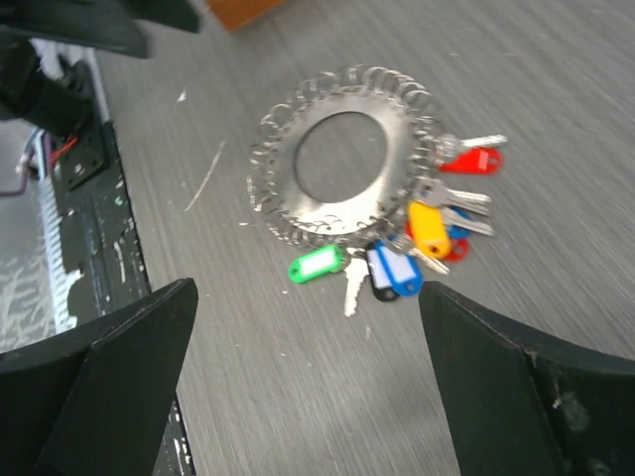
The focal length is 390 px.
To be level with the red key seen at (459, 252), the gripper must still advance 0.088 m.
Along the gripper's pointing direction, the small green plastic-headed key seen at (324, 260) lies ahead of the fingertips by 0.104 m.
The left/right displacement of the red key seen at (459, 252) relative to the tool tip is 0.106 m to the right.
